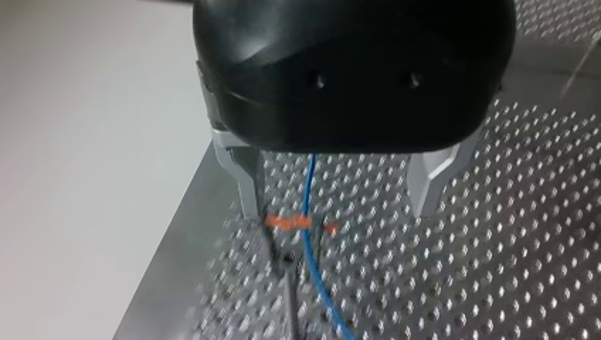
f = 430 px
In terms of distance to the camera, which is greater: the orange clip located at (287,224) or the point at (24,20)? -> The point at (24,20)
Which would the camera see as farther away: the point at (386,233) or the point at (33,166)? -> The point at (33,166)
distance from camera to the point at (321,269)? Give it in inches. -> Approximately 14.0 in
At what distance from the camera does the point at (71,268) appear? Give it in inches. -> Approximately 14.6 in
